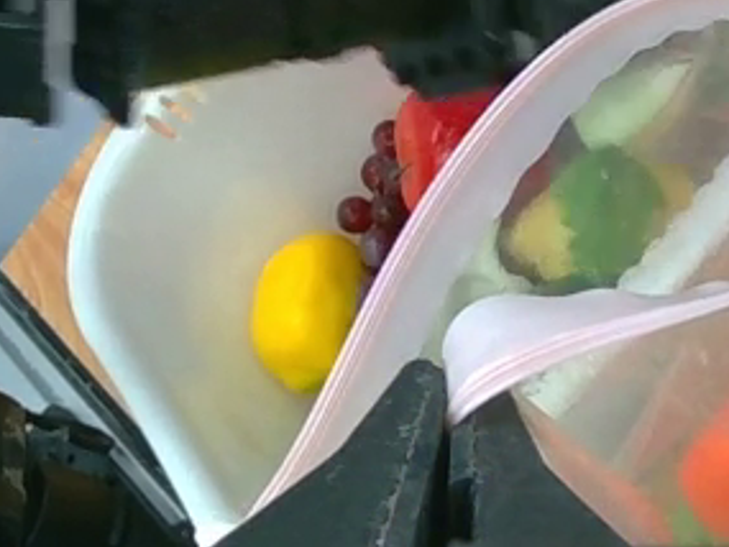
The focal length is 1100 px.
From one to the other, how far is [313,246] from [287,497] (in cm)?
46.7

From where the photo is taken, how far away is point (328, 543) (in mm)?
89

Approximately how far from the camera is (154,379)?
0.478 m

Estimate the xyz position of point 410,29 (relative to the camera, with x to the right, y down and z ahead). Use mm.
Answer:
(16, -79, 353)

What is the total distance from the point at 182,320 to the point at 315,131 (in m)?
0.118

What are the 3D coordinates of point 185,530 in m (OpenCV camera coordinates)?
(-0.094, 0.139, 0.612)

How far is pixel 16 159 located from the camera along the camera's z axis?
864mm

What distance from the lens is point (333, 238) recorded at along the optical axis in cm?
57.5

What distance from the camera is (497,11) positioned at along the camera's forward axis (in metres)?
0.346

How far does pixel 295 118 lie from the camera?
56.3 centimetres

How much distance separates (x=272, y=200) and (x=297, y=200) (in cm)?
1.5

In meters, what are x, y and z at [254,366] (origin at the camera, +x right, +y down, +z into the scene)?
(-0.053, 0.046, 0.558)

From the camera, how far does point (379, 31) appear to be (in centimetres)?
34.7

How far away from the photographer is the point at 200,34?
0.315 metres

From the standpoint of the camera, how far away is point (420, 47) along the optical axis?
0.373 meters
